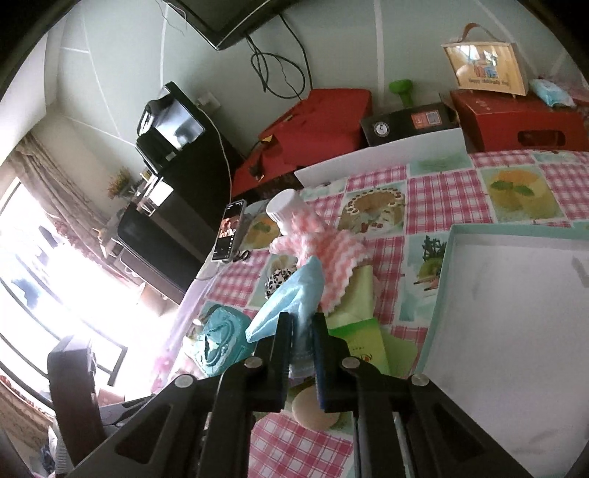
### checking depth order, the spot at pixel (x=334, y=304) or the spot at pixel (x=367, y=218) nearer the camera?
I'd say the spot at pixel (x=334, y=304).

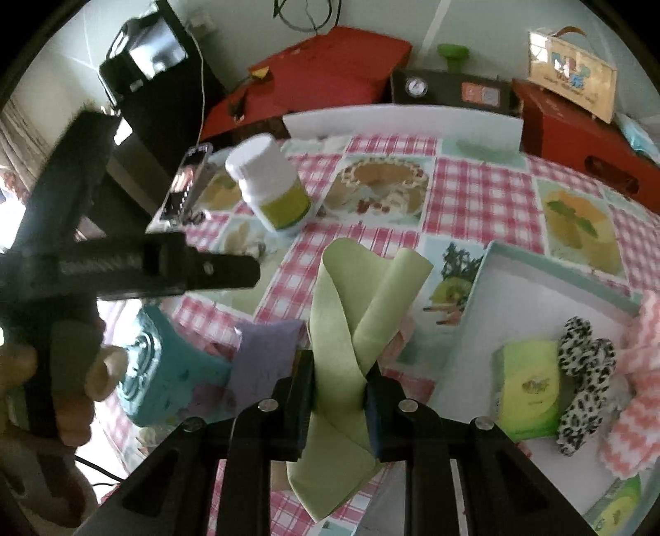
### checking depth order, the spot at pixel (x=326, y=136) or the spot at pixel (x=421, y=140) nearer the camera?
I'd say the spot at pixel (x=421, y=140).

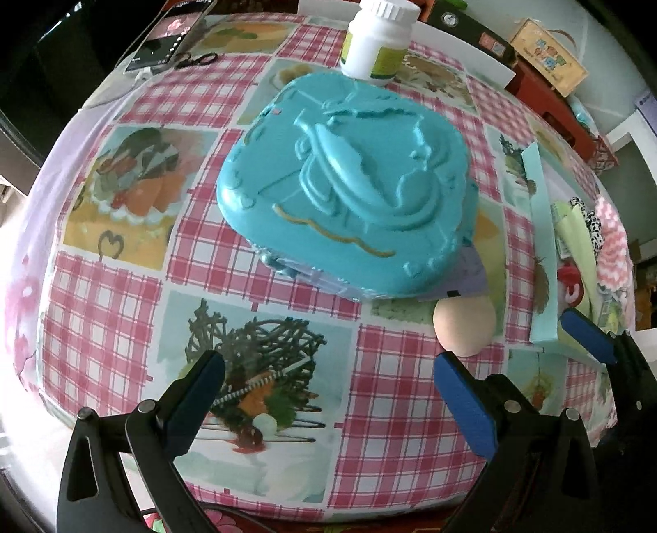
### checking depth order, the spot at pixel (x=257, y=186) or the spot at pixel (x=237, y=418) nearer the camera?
I'd say the spot at pixel (x=257, y=186).

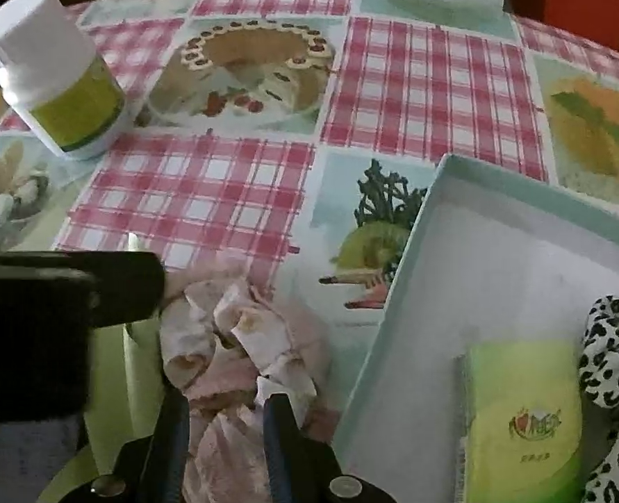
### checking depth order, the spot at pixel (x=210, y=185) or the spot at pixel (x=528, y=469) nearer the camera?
I'd say the spot at pixel (x=528, y=469).

